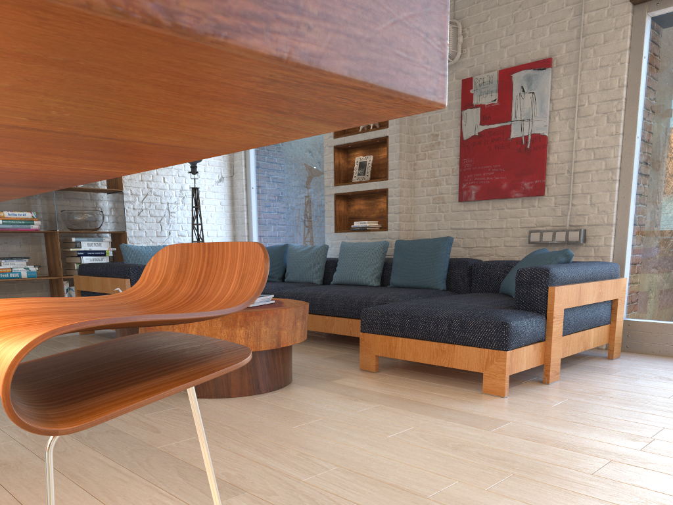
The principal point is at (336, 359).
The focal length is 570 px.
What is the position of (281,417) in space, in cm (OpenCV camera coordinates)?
(-25, 26, 260)

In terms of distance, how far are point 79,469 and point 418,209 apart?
391 cm

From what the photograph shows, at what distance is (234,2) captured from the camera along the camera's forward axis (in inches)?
10.1

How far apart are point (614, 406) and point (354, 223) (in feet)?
11.0

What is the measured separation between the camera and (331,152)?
553 centimetres

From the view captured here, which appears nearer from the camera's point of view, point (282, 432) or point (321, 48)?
point (321, 48)

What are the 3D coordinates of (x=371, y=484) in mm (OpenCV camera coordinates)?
(114, 406, 1853)

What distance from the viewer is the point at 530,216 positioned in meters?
4.39

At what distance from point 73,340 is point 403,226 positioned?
3.03 meters

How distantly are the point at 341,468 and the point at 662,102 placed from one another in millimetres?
3435

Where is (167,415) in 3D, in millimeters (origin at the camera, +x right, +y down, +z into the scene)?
(-778, 261, 2646)

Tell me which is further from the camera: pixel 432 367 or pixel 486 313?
pixel 432 367

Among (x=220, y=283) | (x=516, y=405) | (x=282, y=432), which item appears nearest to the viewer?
(x=220, y=283)

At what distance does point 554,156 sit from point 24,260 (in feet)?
15.1

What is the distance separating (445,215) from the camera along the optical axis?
492cm

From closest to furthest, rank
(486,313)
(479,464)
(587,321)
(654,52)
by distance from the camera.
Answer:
(479,464) → (486,313) → (587,321) → (654,52)

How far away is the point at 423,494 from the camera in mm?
1775

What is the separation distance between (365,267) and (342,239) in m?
0.88

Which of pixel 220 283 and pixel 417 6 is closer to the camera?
pixel 417 6

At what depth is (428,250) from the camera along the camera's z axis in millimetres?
4405

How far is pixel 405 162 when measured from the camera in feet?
16.5

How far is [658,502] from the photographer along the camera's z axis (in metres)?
1.71

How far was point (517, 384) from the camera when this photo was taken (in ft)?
10.3
